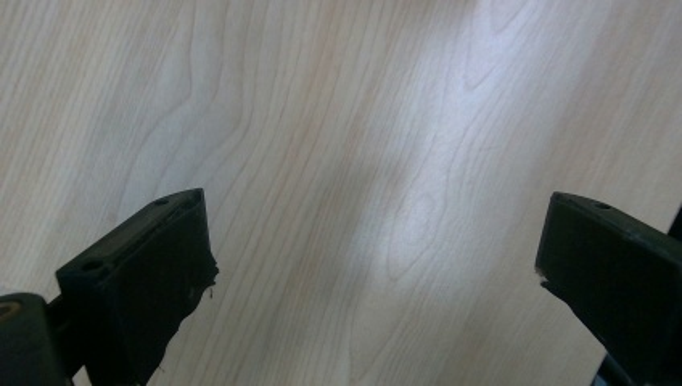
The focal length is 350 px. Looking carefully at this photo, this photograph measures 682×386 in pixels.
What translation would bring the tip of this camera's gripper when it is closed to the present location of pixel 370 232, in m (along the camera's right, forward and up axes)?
(0.004, 0.053, -0.011)

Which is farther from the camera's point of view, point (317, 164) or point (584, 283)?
point (317, 164)

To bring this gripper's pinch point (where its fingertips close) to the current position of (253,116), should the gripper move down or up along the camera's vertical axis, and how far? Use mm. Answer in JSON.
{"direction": "up", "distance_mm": 42}

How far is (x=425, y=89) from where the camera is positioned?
0.161 m

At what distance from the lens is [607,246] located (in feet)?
0.238

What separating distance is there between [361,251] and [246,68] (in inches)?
3.89

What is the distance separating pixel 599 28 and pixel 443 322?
0.159 metres

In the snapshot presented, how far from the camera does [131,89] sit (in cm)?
15.3

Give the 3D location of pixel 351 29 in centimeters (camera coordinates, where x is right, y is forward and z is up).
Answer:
(0.5, 15.6, 7.3)

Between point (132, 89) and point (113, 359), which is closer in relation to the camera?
point (113, 359)

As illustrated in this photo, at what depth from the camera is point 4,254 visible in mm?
157

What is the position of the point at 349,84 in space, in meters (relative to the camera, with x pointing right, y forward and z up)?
(0.004, 0.159, 0.049)

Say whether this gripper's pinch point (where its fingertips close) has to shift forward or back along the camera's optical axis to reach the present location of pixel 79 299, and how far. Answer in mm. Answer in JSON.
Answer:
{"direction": "back", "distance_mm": 57}

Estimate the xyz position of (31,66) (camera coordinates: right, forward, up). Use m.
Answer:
(-0.134, 0.150, 0.055)

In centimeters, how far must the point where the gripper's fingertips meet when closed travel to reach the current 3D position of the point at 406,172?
5.8

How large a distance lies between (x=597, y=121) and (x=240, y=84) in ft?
0.557

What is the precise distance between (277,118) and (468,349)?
0.485 feet

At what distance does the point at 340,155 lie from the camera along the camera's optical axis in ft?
0.531

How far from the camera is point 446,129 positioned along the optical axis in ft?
0.536

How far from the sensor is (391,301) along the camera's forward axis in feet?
0.559

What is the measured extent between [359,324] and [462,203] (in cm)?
7.7

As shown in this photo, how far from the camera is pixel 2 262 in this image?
158mm

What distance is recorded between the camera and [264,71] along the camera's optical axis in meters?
0.156

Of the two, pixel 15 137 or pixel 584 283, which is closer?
pixel 584 283

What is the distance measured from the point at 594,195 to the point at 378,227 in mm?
108
